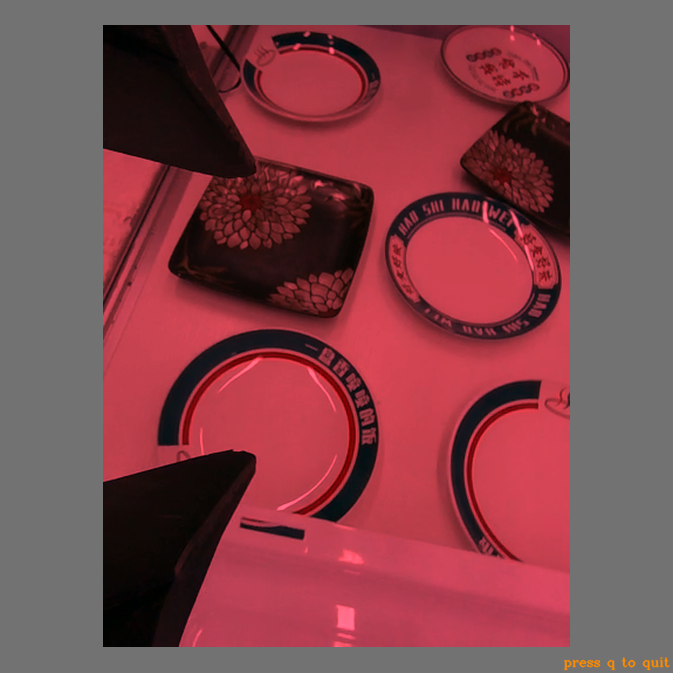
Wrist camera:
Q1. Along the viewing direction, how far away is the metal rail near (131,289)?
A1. 480 millimeters.

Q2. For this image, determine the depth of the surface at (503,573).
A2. 266 millimeters.

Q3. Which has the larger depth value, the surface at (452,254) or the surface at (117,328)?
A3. The surface at (452,254).

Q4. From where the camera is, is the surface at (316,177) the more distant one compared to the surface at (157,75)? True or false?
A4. True.

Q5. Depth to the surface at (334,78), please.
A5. 655 millimeters.

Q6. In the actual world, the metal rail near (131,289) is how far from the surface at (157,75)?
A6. 436 millimeters.

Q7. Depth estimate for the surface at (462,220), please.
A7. 565 millimeters.

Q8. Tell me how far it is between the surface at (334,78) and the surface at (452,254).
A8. 333 millimeters.

